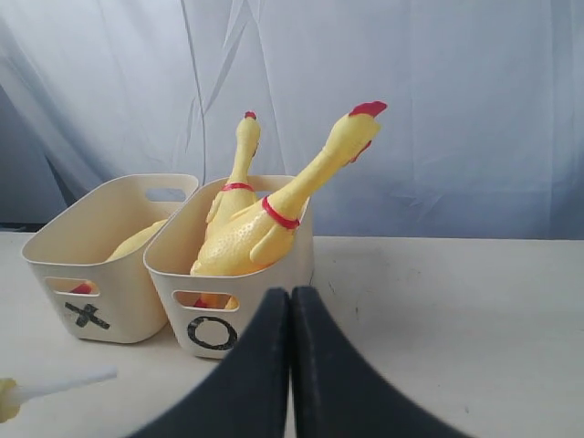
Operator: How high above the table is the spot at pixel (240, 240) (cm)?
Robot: About 17.4 centimeters
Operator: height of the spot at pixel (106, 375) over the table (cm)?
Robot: About 0.0 centimeters
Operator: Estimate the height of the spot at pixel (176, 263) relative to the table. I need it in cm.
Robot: About 9.6 centimeters
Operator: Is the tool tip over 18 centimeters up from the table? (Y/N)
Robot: Y
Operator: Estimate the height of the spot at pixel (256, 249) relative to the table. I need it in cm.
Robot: About 16.6 centimeters
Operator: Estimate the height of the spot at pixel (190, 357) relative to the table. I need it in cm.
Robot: About 0.0 centimeters
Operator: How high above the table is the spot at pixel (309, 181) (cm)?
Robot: About 22.5 centimeters
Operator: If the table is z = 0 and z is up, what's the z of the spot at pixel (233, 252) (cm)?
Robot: About 16.4 centimeters
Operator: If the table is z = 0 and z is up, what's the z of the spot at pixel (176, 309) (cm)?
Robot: About 9.1 centimeters
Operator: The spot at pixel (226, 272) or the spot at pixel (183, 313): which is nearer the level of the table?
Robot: The spot at pixel (183, 313)
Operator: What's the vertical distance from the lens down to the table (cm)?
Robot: About 42.9 centimeters
